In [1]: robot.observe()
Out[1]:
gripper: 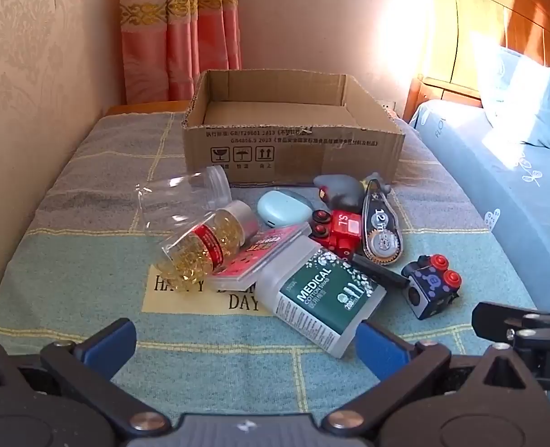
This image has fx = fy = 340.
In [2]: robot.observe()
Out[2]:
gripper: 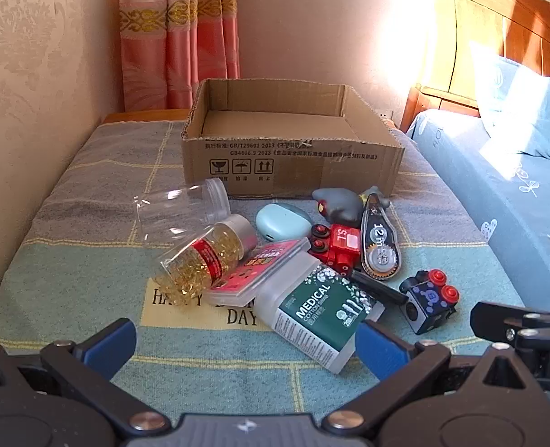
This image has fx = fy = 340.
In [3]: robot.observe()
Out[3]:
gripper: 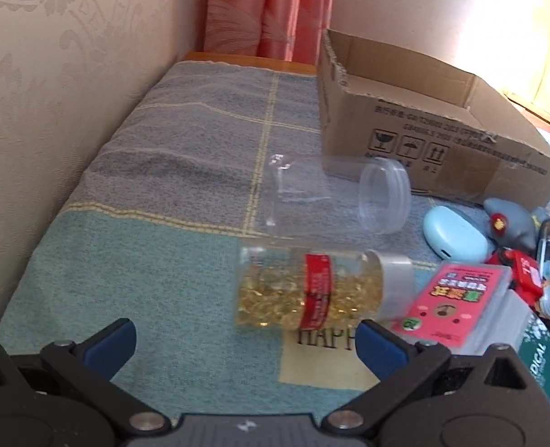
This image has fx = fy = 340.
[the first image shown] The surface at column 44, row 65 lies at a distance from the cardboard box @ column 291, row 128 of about 0.348 m.
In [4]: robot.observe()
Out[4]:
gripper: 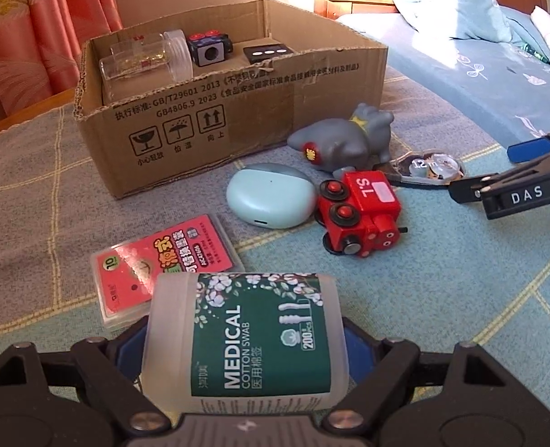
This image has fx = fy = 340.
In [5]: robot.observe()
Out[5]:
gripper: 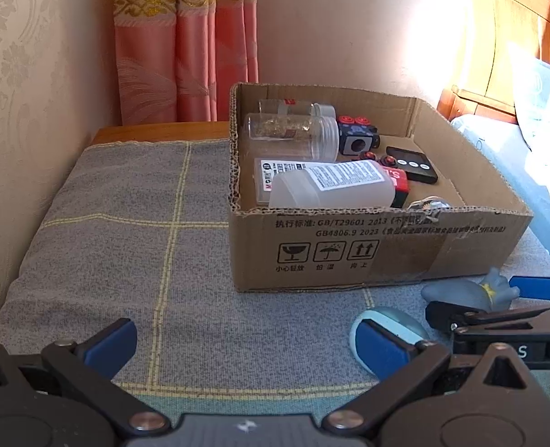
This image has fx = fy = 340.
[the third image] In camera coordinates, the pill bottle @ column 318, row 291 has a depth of 0.154 m.
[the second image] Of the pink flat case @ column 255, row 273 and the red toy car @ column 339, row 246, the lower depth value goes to the pink flat case.
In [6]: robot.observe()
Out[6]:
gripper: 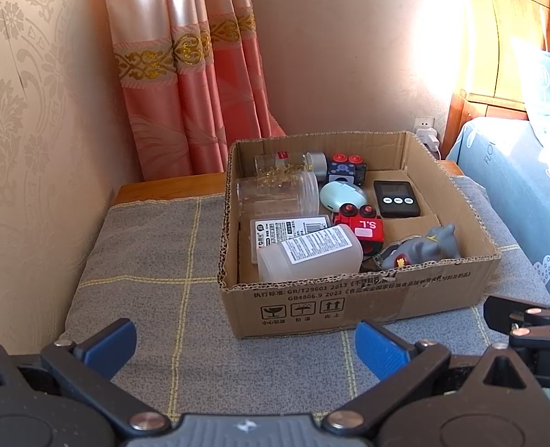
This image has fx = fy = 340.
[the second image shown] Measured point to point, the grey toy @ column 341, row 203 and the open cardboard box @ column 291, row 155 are 0.077 m apart.
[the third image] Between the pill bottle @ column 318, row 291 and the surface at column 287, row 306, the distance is 0.016 m.
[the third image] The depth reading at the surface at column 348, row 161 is 0.265 m.
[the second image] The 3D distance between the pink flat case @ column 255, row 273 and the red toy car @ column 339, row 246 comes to 0.089 m.
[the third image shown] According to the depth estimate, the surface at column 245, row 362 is 0.162 m from the camera.
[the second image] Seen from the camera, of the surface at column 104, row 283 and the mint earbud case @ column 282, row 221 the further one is the mint earbud case @ column 282, row 221.
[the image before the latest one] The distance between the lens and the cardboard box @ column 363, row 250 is 0.227 m.
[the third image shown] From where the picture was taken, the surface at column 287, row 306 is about 0.154 m away.
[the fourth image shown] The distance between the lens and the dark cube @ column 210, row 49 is 0.358 m.
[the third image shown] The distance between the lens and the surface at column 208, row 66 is 0.411 m.
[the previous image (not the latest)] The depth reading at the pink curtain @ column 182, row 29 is 0.435 m.
